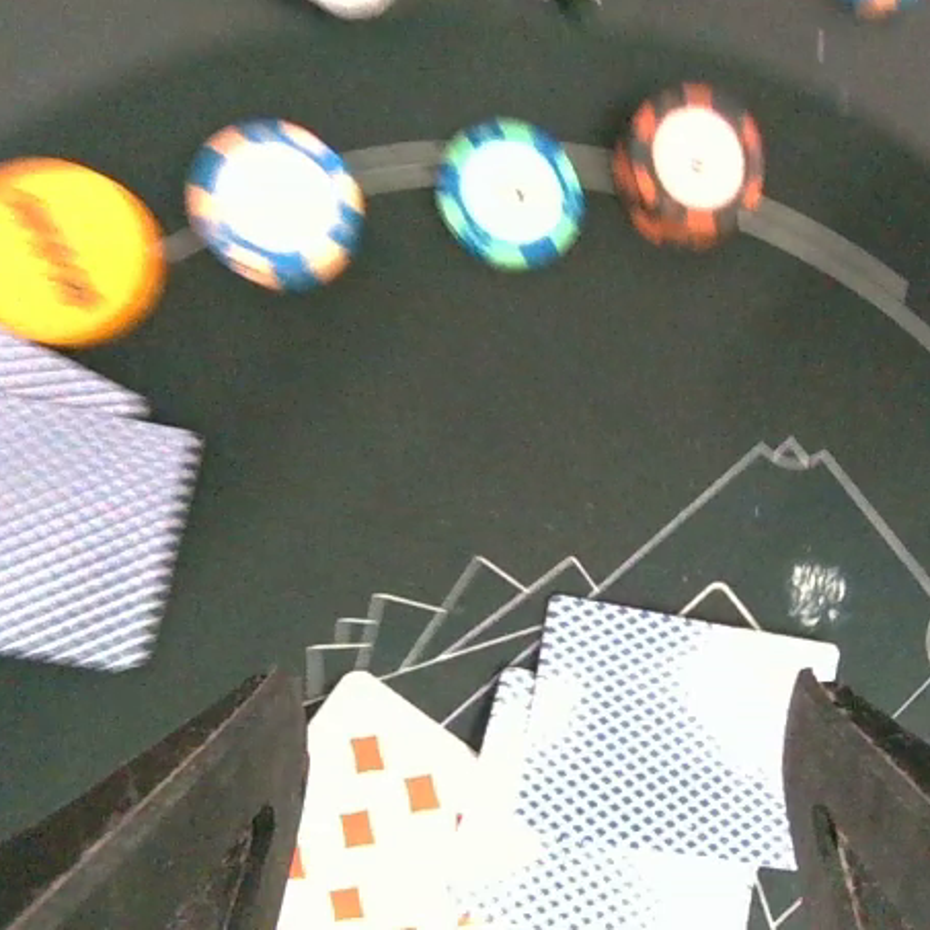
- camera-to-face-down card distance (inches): 8.8
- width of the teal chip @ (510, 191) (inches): 1.7
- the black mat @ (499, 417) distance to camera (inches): 9.0
